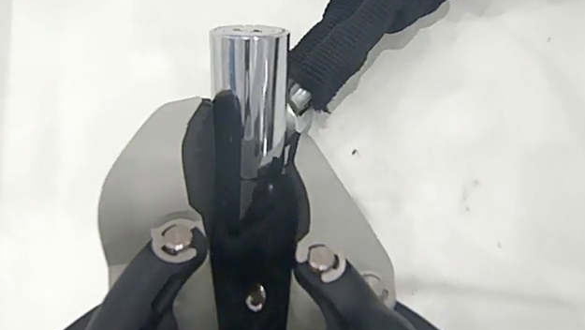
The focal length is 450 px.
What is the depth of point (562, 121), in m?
0.13
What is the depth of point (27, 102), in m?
0.16
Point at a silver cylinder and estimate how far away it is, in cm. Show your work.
Position in the image: (249, 58)
Endpoints: (249, 25), (249, 183)
Apparent size = 183 − 25 = 158 px
True size ≈ 3.9 cm
Depth = focal length × true size ÷ apparent size = 450 × 3.9 ÷ 158 = 11.1 cm
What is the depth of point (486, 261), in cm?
12.3
